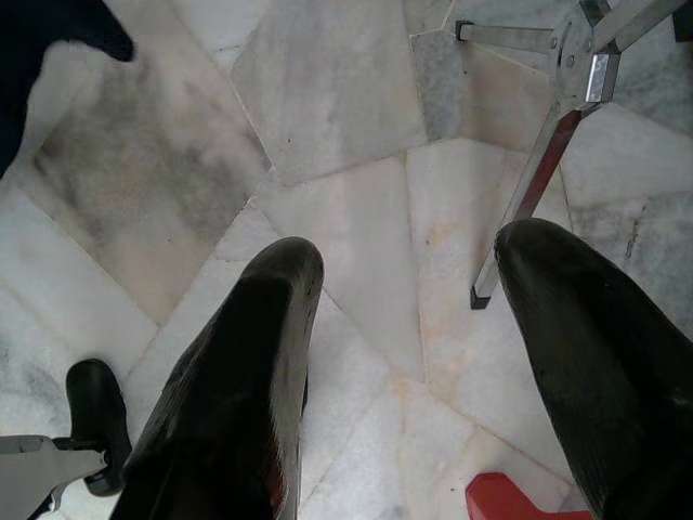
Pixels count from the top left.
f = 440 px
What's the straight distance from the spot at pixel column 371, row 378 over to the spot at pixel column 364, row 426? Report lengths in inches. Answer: That's roughly 2.7 inches.
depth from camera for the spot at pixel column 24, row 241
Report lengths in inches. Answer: Depth: 25.2 inches.
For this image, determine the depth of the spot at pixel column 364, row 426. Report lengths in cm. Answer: The camera is 63.6 centimetres from the spot at pixel column 364, row 426.
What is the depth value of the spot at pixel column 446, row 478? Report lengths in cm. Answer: I'd say 63.4 centimetres.
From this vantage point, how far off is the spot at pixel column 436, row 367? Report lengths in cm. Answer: Estimated at 63.9 centimetres.
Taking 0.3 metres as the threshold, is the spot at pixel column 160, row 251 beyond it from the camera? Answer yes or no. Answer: Yes.
